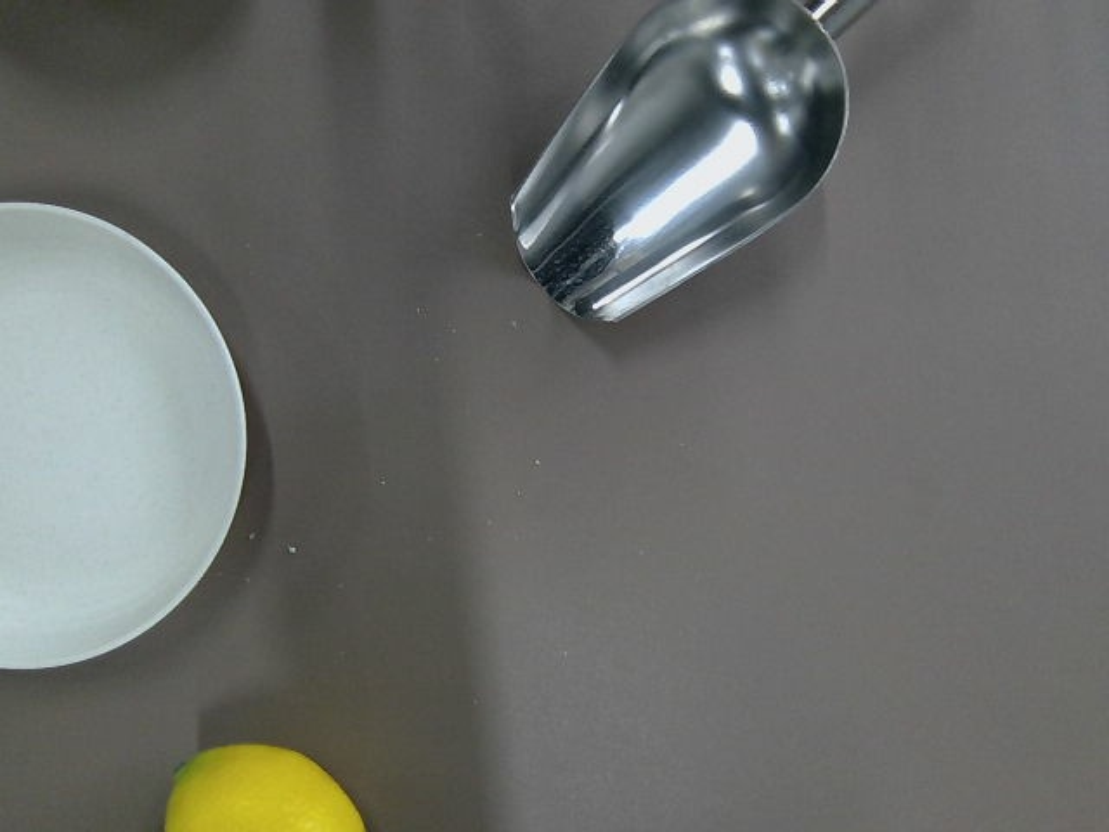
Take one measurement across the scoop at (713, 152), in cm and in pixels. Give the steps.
Physical size ≈ 9.6 cm
Endpoints: (605, 64), (788, 213)
Size in the image = √((788 − 605)² + (213 − 64)²) = 236 px
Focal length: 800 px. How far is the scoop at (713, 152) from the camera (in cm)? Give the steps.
Depth = focal length × physical size ÷ size in the image = 800 × 9.6 ÷ 236 = 32.5 cm
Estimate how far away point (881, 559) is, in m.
0.357
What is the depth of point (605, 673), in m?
0.362
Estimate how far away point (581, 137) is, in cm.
33.2
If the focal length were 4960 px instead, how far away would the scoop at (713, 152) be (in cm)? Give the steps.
Depth = focal length × physical size ÷ size in the image = 4960 × 9.6 ÷ 236 = 201.8 cm
